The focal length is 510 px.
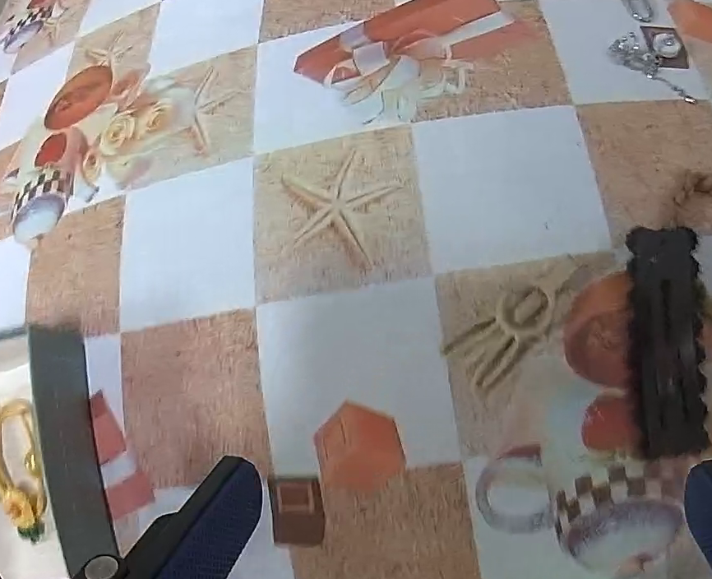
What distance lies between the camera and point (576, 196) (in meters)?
0.173

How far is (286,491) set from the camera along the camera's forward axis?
0.556 ft

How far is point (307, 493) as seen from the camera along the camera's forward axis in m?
0.168

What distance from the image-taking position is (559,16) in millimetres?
194

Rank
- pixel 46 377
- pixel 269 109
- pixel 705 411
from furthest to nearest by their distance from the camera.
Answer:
pixel 269 109, pixel 46 377, pixel 705 411

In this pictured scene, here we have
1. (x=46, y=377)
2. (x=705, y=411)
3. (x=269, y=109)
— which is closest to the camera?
(x=705, y=411)

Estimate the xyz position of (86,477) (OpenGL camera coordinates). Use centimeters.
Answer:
(-11.5, -7.3, -17.8)

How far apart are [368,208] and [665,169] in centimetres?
11.7

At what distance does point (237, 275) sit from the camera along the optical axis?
0.634 feet

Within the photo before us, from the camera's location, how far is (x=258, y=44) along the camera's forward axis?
0.222m

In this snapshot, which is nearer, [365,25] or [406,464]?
[406,464]

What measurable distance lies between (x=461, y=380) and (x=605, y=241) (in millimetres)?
73

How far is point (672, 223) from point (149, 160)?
0.737 ft

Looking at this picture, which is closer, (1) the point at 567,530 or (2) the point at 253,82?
(1) the point at 567,530

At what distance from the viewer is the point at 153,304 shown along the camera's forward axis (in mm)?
199

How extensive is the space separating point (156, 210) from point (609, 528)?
0.715 ft

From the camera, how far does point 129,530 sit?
0.588ft

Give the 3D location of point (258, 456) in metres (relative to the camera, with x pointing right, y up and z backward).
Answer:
(-0.037, -0.059, -0.175)

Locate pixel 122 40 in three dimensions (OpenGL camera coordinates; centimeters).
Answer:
(-14.3, 14.2, -24.8)

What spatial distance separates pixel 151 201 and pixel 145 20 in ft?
0.411

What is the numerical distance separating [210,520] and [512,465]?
106 millimetres

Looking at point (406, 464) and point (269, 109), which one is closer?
point (406, 464)

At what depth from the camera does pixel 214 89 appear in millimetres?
220
